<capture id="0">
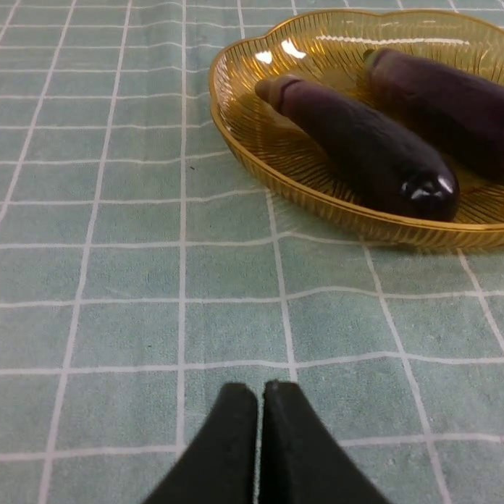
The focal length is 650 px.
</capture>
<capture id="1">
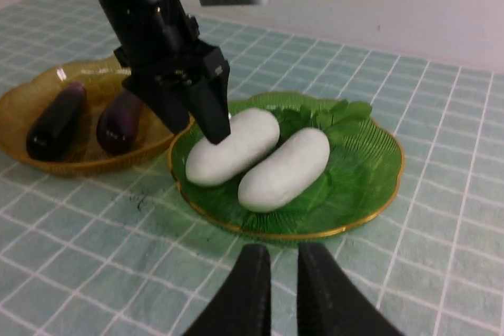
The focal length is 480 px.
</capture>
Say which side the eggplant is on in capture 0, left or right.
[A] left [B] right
[B]

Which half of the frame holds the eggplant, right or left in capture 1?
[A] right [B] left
[B]

